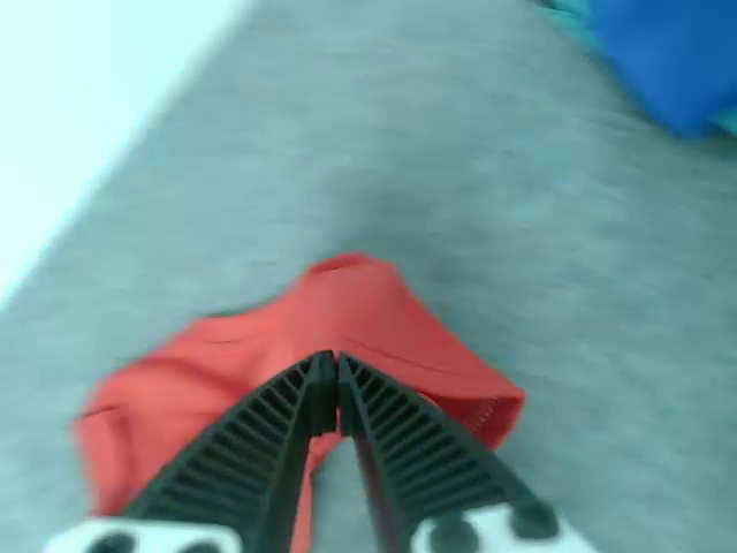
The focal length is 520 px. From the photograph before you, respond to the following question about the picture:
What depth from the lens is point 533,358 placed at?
316 mm

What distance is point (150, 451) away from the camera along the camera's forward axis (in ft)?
1.138

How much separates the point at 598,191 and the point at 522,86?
0.308ft

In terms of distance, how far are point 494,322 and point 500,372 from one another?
3.2 centimetres

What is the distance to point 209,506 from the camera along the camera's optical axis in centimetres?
8.2

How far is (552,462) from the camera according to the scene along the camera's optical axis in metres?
0.299

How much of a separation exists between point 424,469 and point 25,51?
0.380 meters

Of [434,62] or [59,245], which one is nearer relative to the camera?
[434,62]

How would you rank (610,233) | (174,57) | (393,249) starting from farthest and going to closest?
1. (174,57)
2. (393,249)
3. (610,233)

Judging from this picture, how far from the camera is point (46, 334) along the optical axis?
1.366ft

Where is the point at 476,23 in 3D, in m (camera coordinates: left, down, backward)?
(-0.082, -0.190, -0.390)

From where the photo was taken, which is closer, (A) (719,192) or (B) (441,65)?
(A) (719,192)

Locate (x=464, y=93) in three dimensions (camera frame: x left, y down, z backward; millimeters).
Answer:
(-71, -133, -377)

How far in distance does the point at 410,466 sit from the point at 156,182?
399 millimetres

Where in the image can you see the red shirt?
[346,304]

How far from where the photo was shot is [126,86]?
0.403 m

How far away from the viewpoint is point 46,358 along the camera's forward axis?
41.0 cm

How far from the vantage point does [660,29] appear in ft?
1.009
